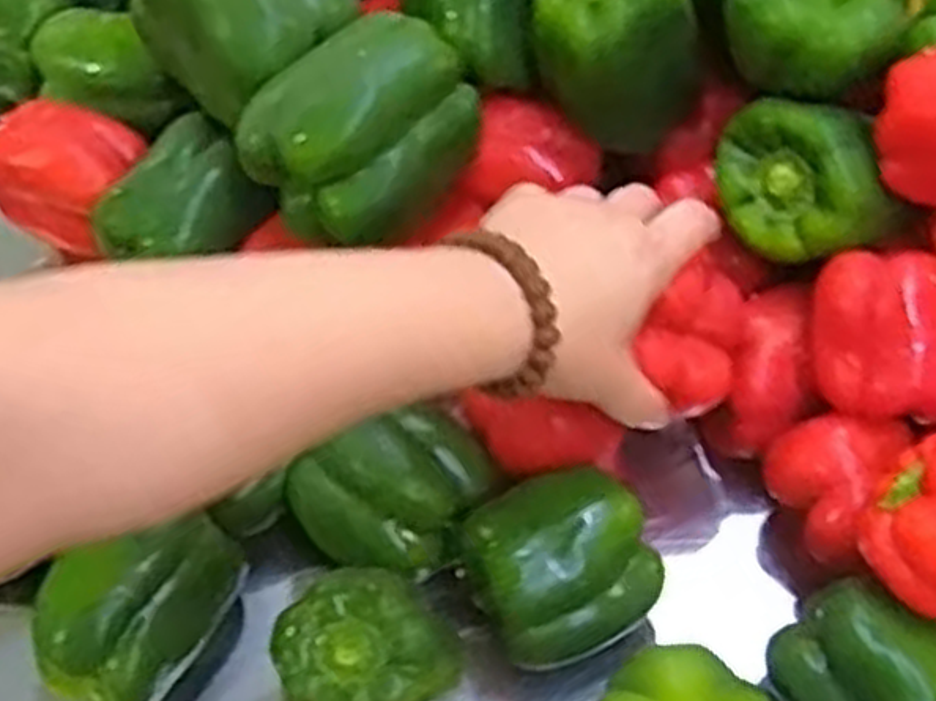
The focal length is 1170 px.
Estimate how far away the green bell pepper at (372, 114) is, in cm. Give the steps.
Edge pixels: (256, 182), (449, 42)
Physical size ≈ 11.8 cm
Size in pixels = √((449 - 256)² + (182 - 42)²) = 238 px
Depth = focal length × physical size / size in pixels = 1170 × 11.8 / 238 = 58.0 cm
